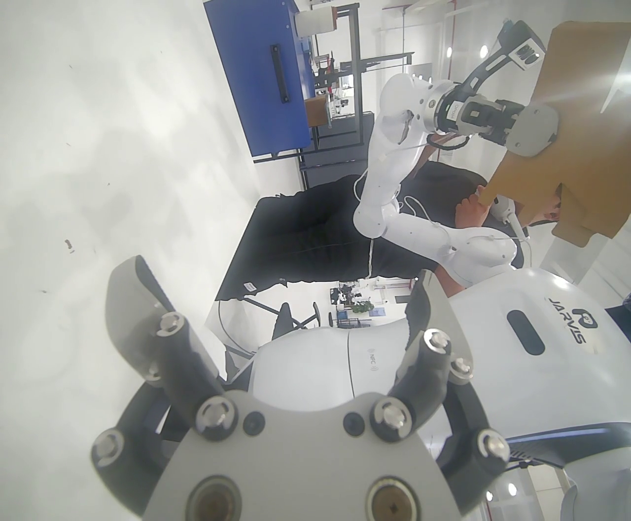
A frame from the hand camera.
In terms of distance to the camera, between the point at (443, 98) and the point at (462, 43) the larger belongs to the point at (462, 43).
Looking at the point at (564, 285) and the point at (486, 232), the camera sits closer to the point at (564, 285).
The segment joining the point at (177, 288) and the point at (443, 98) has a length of four hundred eighty-five millimetres.
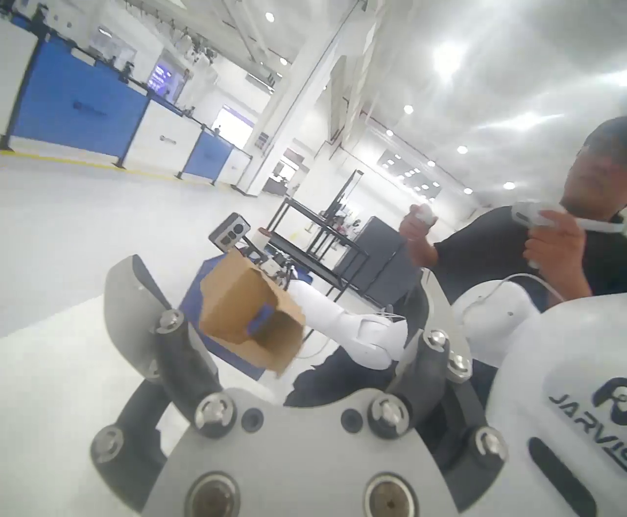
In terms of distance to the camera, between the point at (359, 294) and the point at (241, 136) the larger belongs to the point at (241, 136).
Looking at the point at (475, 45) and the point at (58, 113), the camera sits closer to the point at (58, 113).
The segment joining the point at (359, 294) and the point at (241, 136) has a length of five thousand two hundred three millimetres.
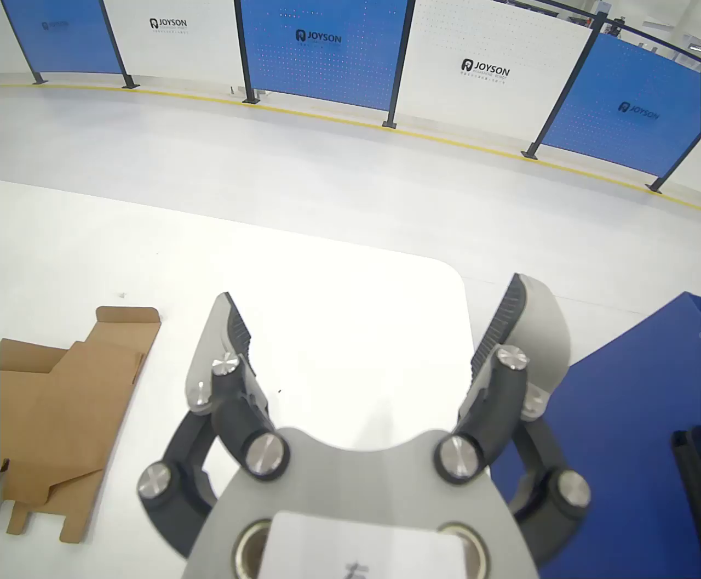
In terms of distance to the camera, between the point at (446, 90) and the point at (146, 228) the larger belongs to the point at (446, 90).
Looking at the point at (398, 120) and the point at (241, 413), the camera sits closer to the point at (241, 413).
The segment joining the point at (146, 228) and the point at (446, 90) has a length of two thousand eight hundred fifty millimetres.
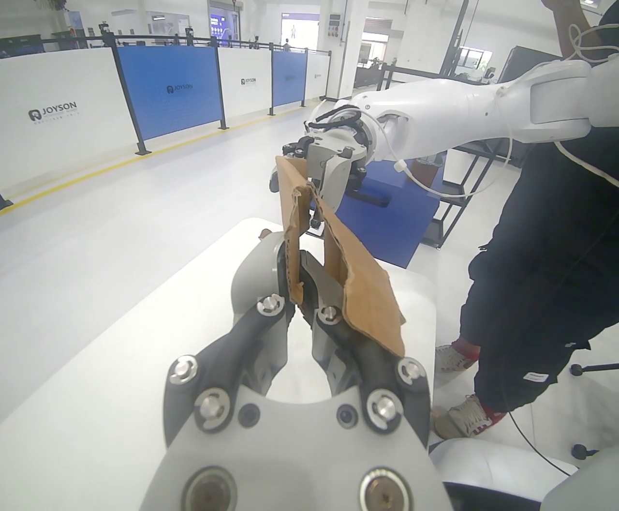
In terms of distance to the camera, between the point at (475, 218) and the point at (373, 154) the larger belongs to the point at (475, 218).
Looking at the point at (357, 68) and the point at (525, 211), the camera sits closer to the point at (525, 211).
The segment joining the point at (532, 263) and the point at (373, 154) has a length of five hundred seventy-eight millimetres.
